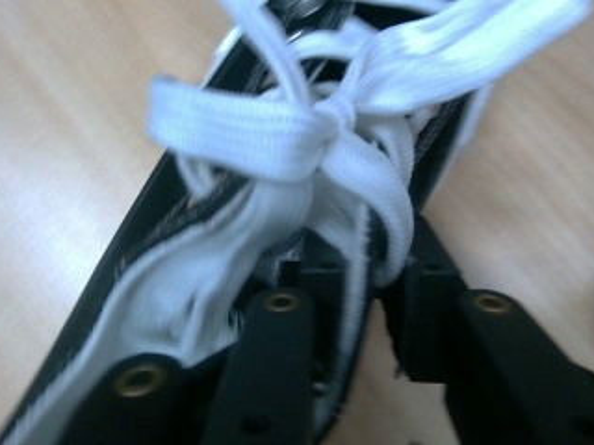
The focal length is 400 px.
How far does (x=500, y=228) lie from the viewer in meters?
0.152

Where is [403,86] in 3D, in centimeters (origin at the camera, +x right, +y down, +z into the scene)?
(2.4, -3.1, 9.0)

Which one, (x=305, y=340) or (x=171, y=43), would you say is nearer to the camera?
(x=305, y=340)

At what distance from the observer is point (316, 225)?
9.3 cm

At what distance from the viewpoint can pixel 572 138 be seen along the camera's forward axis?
0.527 ft

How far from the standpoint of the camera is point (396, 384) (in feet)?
0.452

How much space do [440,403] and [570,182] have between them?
0.102 meters

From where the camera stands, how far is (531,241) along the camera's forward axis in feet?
0.493

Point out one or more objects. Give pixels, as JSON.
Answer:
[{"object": "laces", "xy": [301, 139]}]

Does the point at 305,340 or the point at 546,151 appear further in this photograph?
the point at 546,151

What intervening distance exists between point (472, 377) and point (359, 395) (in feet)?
0.266

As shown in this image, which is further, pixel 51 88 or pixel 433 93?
pixel 51 88

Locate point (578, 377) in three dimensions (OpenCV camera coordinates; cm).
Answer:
(3.8, 2.1, 5.2)

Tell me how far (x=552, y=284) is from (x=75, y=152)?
0.615 feet

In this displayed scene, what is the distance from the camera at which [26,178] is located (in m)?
0.154

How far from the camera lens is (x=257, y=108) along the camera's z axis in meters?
0.079

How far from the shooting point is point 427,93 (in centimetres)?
8.9
